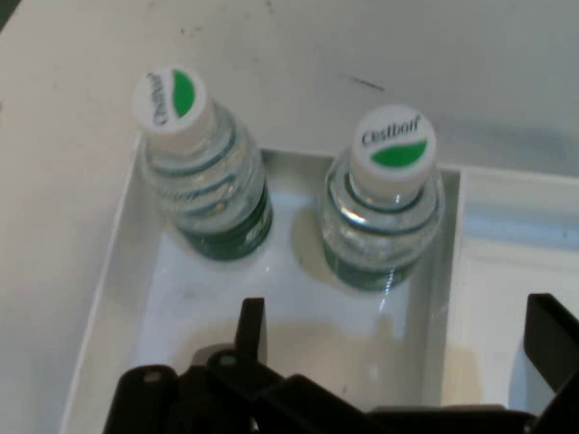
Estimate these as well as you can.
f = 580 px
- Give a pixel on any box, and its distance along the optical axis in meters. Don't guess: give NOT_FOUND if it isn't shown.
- (102, 300), 0.33 m
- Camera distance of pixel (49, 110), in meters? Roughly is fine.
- 0.46 m
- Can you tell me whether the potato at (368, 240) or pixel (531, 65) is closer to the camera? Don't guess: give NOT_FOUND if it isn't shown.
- NOT_FOUND
